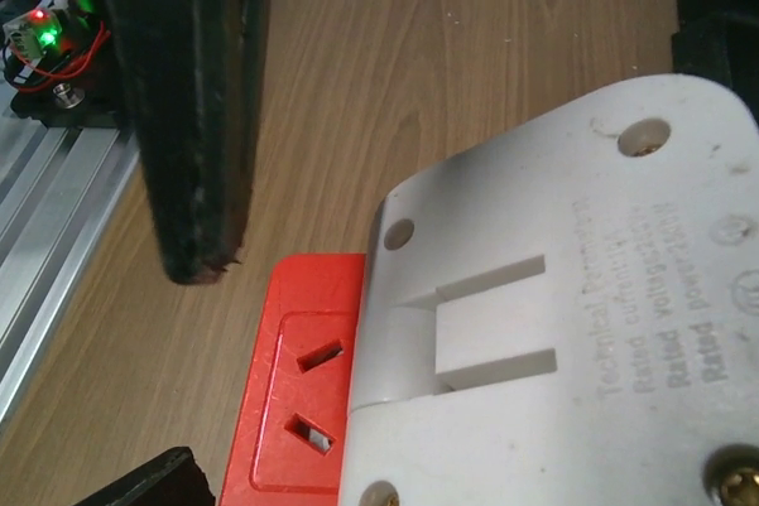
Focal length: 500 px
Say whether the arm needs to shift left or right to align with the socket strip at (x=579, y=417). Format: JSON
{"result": "right"}
